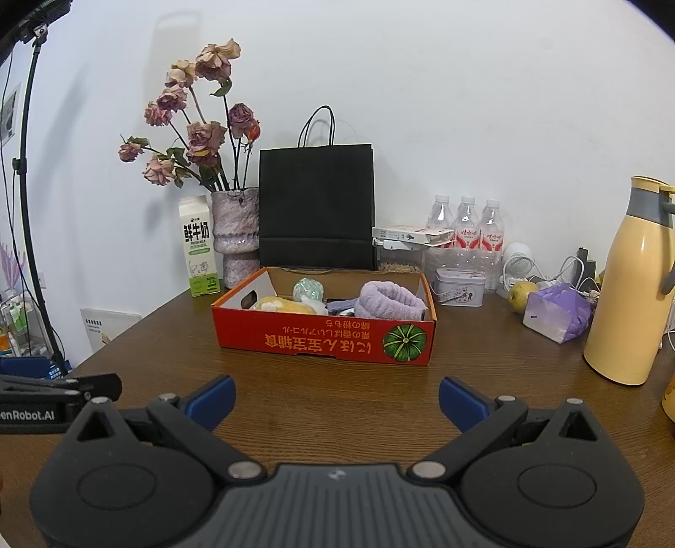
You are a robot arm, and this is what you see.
Input: Which one is closer to the lens, the spot at pixel [373, 44] or the purple bag seen at [556, 312], in this image?
Output: the purple bag seen at [556, 312]
Input: Who's closer to the camera, the red cardboard box seen at [325, 337] or the pear seen at [521, 295]?
Output: the red cardboard box
Input: Estimate depth: the small tin seen at [459, 287].
Output: 62.0 centimeters
Input: If I'm looking through this camera, how far away is the spot at pixel [338, 446]?
Output: 29.6 centimeters
Input: Along the viewing direction, how far away is the purple fluffy headband seen at [388, 299]?
Output: 40.6 centimeters
Input: hey which is further back, the spot at pixel [203, 142] or the spot at pixel [433, 423]
Output: the spot at pixel [203, 142]
